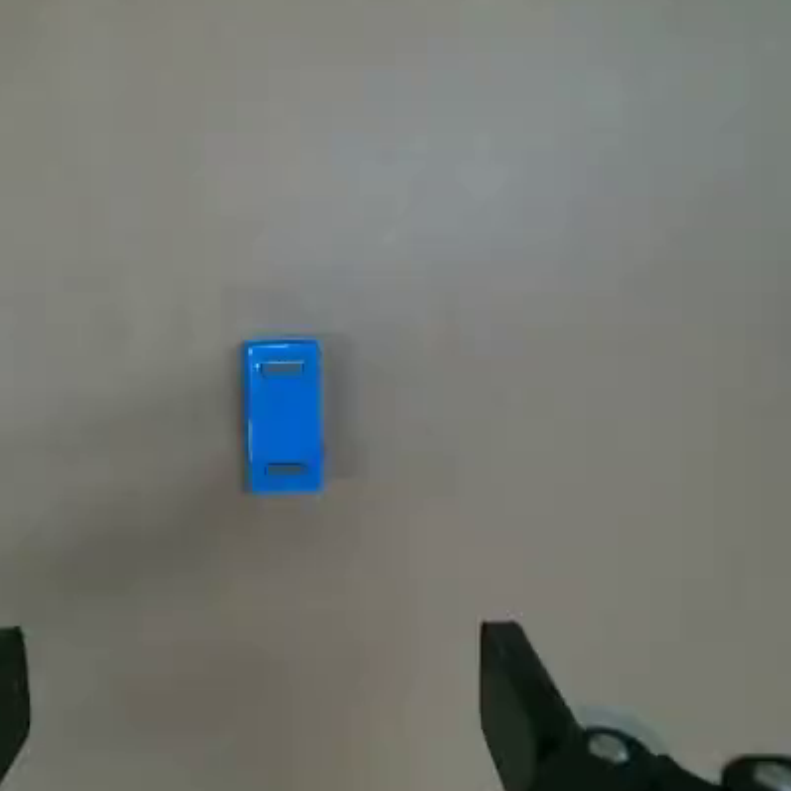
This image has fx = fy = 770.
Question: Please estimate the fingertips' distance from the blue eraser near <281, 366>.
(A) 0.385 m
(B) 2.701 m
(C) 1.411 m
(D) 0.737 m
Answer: A

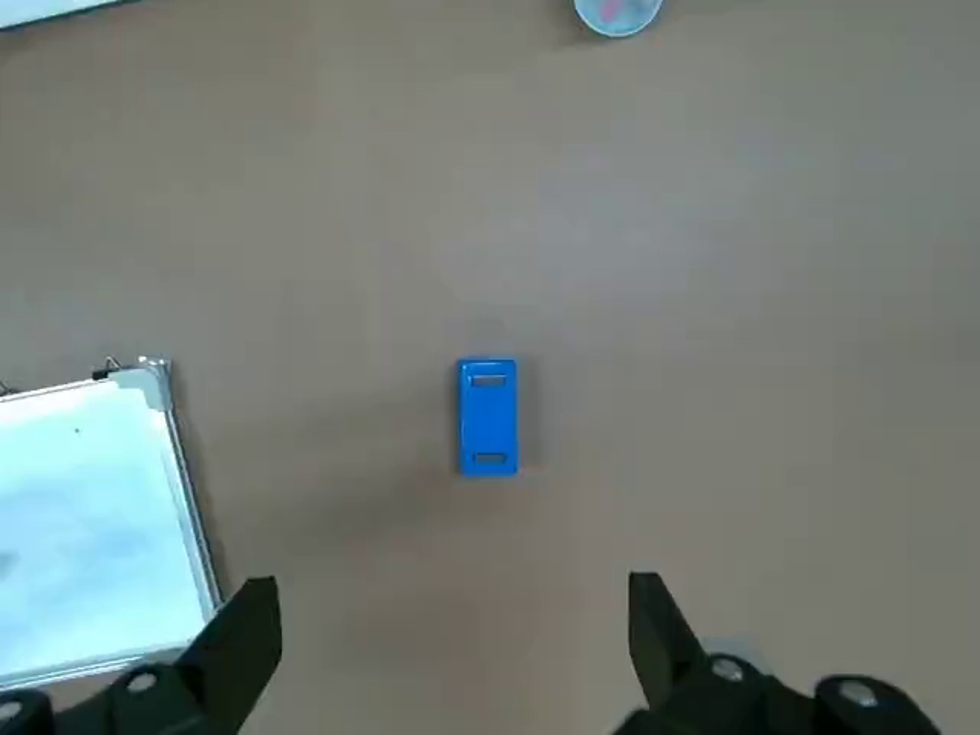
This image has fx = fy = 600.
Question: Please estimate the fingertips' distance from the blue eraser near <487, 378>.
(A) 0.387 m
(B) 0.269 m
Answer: A

